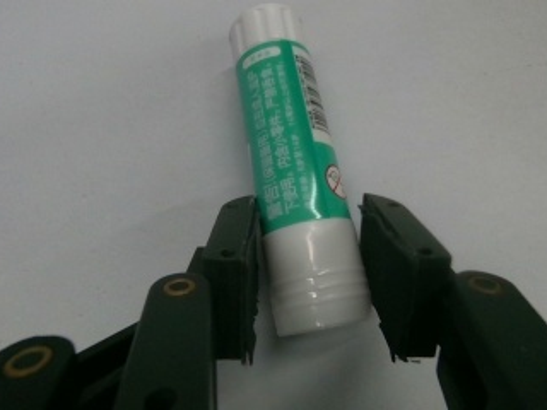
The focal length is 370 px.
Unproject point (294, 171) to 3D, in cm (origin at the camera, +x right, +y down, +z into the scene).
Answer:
(0.5, -0.9, 9.5)

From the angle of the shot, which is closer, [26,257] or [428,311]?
[428,311]

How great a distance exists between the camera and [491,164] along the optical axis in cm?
12.8

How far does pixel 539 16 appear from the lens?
0.498 feet

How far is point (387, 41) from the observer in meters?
0.143

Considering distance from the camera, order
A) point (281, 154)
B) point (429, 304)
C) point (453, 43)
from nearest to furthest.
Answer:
1. point (429, 304)
2. point (281, 154)
3. point (453, 43)

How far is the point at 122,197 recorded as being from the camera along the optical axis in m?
0.118

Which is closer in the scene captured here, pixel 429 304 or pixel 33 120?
pixel 429 304

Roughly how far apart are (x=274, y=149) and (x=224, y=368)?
0.062 metres

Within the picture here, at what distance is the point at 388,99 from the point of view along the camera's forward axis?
0.135 m

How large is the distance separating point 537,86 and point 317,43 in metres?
0.085

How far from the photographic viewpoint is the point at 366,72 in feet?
0.453

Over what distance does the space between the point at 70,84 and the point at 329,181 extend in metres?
0.099

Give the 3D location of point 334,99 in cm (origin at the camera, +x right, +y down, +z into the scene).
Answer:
(2.2, -3.8, 13.3)

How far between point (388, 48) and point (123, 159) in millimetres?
106

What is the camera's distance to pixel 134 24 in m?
0.140

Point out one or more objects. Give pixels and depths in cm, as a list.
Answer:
- green-and-white glue stick (294,154): 9.7 cm

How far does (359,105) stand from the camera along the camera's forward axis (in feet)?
0.437
